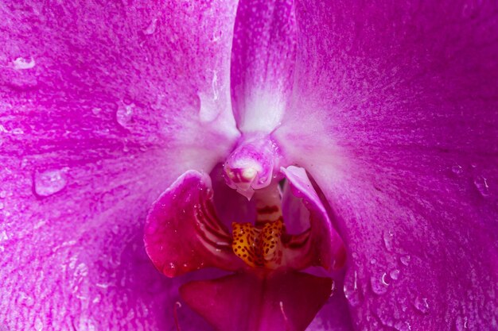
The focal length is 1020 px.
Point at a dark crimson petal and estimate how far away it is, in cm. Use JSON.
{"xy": [188, 229], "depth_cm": 12.7}
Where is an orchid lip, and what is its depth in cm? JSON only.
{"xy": [245, 238], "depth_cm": 12.7}
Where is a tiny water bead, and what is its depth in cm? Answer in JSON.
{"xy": [352, 288], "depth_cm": 12.9}
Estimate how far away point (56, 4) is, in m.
0.123
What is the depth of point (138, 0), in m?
0.123
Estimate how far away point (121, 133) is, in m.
0.129
